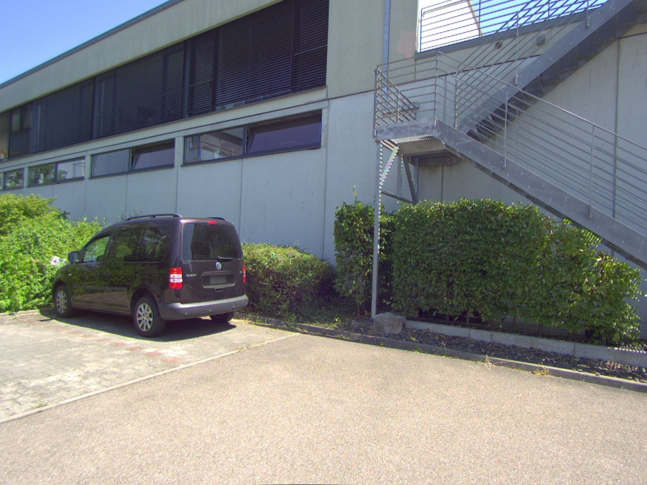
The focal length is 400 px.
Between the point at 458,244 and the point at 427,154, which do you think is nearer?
the point at 458,244

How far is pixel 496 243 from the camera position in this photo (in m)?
5.79

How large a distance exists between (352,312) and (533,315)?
296cm

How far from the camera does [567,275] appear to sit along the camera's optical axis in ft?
17.7

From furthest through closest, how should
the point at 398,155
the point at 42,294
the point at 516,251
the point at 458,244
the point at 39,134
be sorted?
the point at 39,134 > the point at 42,294 > the point at 398,155 > the point at 458,244 > the point at 516,251

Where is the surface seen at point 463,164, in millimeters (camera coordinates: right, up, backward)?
(2844, 1528, -8285)

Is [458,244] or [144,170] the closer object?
[458,244]

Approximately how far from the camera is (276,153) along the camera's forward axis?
10790 millimetres

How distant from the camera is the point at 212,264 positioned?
6270mm

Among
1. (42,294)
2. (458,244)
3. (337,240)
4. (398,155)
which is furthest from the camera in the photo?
(42,294)

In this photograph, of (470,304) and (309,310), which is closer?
(470,304)

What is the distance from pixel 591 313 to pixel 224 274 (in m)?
5.23

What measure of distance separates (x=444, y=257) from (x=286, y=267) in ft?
9.38

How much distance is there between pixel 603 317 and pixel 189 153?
12.0 metres

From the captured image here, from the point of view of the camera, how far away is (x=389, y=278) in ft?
21.8

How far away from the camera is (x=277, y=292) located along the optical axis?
24.6 ft

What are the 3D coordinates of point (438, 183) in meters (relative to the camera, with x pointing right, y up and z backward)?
(2.41, 1.19, -8.54)

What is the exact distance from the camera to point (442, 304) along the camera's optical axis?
6319 millimetres

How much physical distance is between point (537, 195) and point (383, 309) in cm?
277

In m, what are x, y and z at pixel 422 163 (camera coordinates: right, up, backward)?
(2.13, 1.64, -8.72)

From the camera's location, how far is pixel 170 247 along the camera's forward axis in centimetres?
579

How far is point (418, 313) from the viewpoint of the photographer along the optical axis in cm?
709

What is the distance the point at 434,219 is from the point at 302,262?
2760mm
